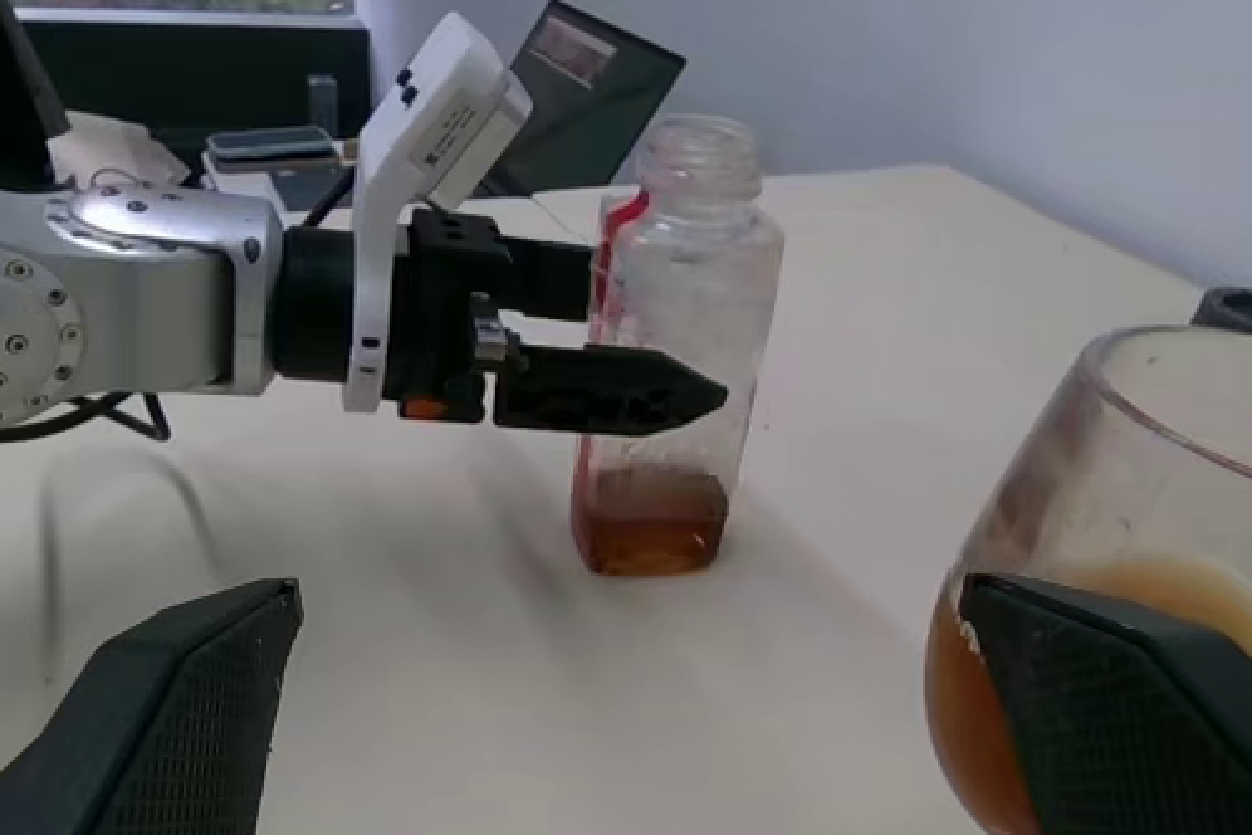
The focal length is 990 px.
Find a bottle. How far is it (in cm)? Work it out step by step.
Position in the image: (680, 343)
Edges: (636, 575), (713, 116)
Apparent size = √((713 - 636)² + (575 - 116)²) = 465 px
Actual size ≈ 16.5 cm
Depth = focal length × actual size / apparent size = 990 × 16.5 / 465 = 35.1 cm
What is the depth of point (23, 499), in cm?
39.4
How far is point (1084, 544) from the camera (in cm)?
14.9
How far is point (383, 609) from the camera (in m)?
0.352
